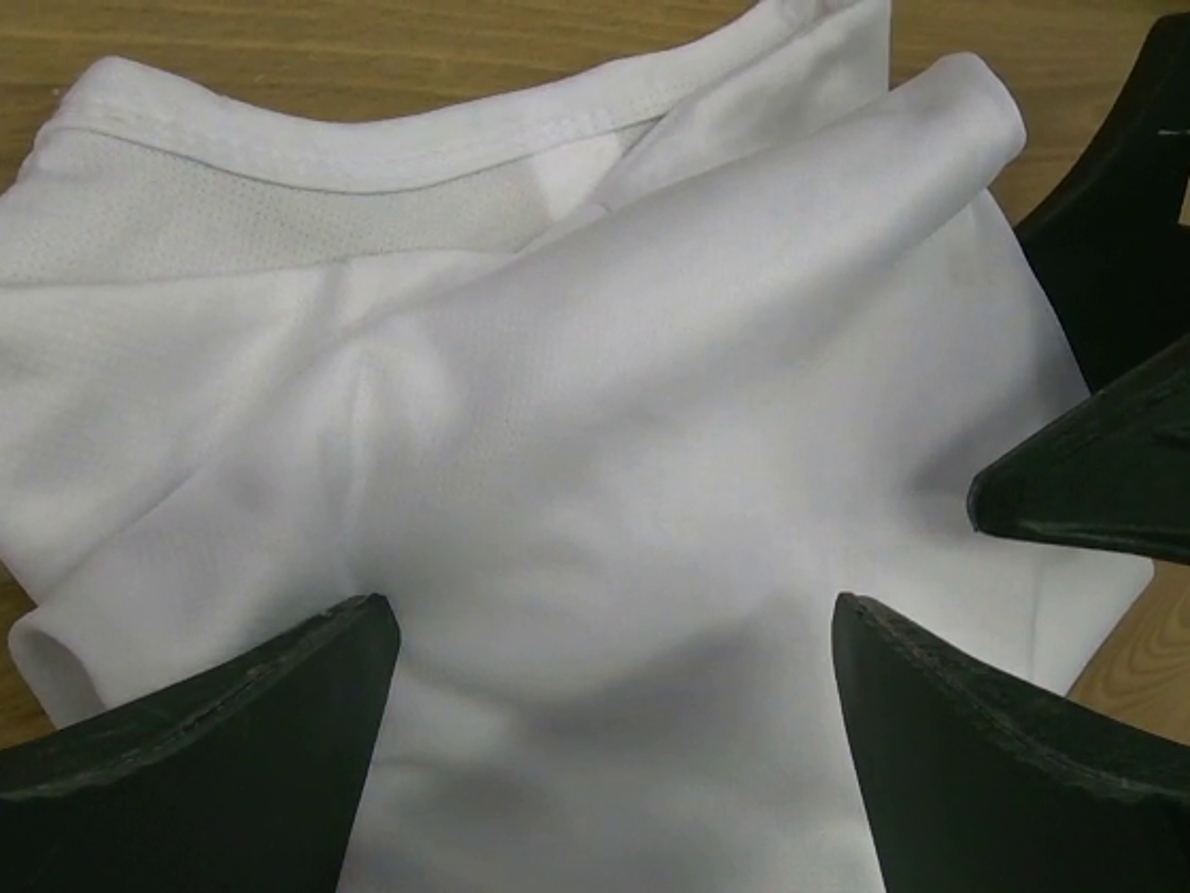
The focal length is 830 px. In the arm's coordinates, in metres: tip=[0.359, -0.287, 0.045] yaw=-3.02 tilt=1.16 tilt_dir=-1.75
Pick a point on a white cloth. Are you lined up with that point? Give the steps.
White cloth: pixel (630, 360)
Going straight down, the gripper lands at: (606, 613)
Gap right in the image ≈ -0.002 m
Gap up in the image ≈ 0.044 m
Image right, in the arm's axes = (cos(yaw), sin(yaw)) = (cos(-3.02), sin(-3.02)) = (-0.993, -0.121)
Image up, in the arm's axes = (-sin(yaw), cos(yaw)) = (0.121, -0.993)
Move = gap right × image right + gap up × image up = -0.002 × (-0.993, -0.121) + 0.044 × (0.121, -0.993) = (0.007, -0.043) m
Goal = tip + move = (0.359, -0.287) + (0.007, -0.043) = (0.366, -0.330) m
Length of the move = √(0.007² + (-0.043)²) = 0.044 m
Lined up (within 0.02 m)? 0.044 ≥ 0.02, so no
